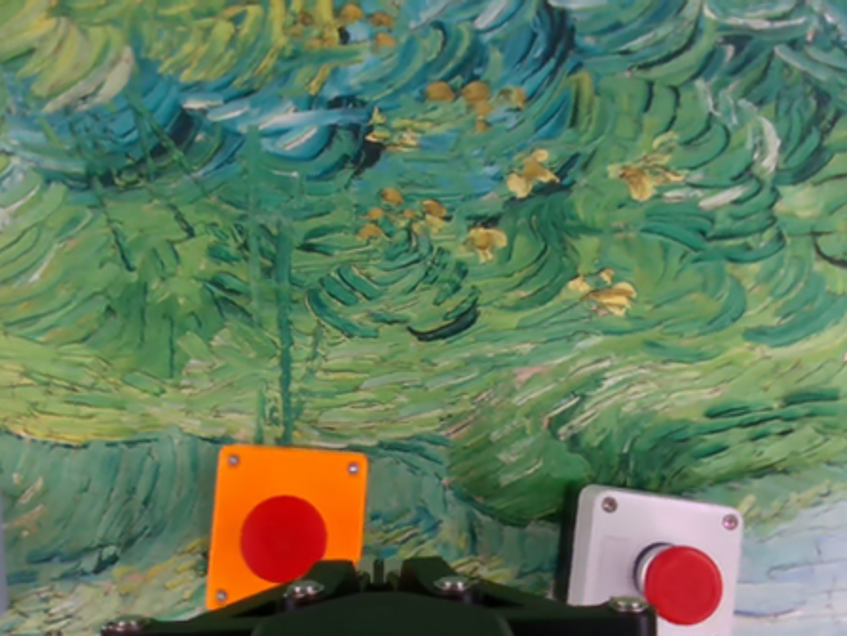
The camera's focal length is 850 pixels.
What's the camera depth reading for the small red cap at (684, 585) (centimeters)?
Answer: About 38.4 centimeters
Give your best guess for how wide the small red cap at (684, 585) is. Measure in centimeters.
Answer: About 3.5 centimeters
